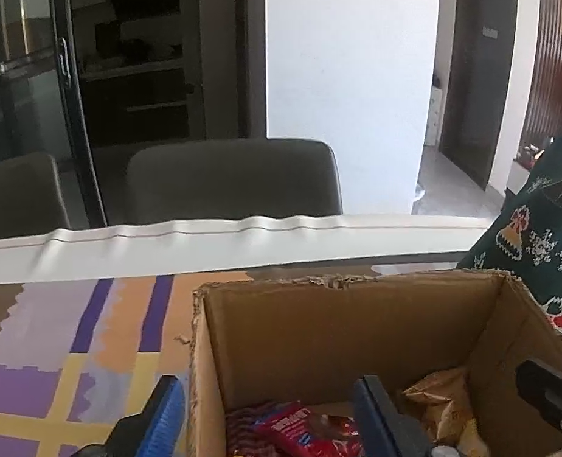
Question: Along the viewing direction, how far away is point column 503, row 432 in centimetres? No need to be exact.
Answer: 23 centimetres

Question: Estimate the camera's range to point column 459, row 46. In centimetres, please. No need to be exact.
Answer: 290 centimetres

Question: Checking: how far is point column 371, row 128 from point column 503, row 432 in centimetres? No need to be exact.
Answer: 124 centimetres

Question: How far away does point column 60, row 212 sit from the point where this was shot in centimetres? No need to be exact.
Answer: 69 centimetres

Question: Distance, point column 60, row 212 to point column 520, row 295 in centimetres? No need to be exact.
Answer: 79 centimetres

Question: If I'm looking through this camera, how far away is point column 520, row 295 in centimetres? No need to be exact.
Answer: 23 centimetres

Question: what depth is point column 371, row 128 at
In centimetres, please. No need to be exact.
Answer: 134 centimetres

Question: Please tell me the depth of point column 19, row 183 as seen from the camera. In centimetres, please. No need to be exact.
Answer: 66 centimetres

